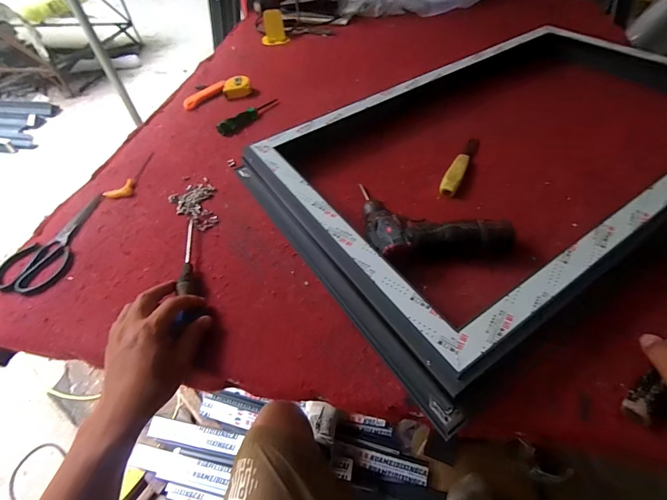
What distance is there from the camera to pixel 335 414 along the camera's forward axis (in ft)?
3.41

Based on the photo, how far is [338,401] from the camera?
41.0cm

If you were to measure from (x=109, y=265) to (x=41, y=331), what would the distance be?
12.5 cm

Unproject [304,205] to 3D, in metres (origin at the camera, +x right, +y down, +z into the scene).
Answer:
(-0.044, -0.069, 0.524)

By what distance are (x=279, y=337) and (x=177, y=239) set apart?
278 millimetres

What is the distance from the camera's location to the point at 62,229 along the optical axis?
60.8 cm

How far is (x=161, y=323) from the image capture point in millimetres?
413

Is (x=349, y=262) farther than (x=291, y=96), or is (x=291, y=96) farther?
(x=291, y=96)

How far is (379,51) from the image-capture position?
1.04 m

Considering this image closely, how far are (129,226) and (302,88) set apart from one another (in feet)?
1.87

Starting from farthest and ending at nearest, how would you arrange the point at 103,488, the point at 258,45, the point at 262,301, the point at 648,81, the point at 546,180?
the point at 258,45, the point at 648,81, the point at 546,180, the point at 262,301, the point at 103,488

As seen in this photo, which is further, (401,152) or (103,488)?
(401,152)

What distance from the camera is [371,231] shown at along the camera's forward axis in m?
0.51

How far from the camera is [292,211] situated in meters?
0.55

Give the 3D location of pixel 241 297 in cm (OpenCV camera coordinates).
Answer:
(-13.5, 7.0, 50.1)

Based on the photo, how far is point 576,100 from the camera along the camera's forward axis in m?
0.76

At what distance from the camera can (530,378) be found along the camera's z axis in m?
0.40

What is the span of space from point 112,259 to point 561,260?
66.0 centimetres

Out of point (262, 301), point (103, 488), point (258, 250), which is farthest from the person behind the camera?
point (258, 250)

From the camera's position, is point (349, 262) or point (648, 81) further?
point (648, 81)

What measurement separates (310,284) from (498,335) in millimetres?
256

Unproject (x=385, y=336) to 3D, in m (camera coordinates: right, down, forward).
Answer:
(0.064, 0.106, 0.420)

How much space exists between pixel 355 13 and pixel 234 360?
1.26 meters
